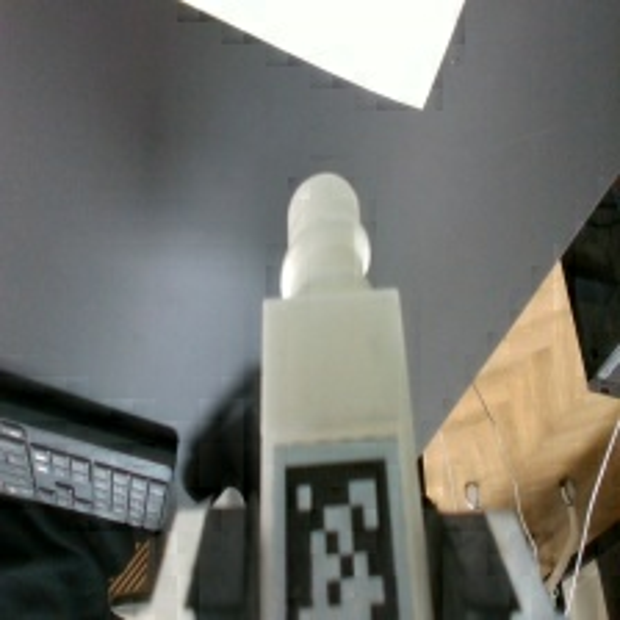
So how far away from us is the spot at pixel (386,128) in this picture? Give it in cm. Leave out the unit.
26.1
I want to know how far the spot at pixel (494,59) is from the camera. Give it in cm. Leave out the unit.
24.5
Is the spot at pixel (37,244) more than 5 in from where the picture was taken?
Yes
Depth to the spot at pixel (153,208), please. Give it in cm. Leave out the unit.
28.3
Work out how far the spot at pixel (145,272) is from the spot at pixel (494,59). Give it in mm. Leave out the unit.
239
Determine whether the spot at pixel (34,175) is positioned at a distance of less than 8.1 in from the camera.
No
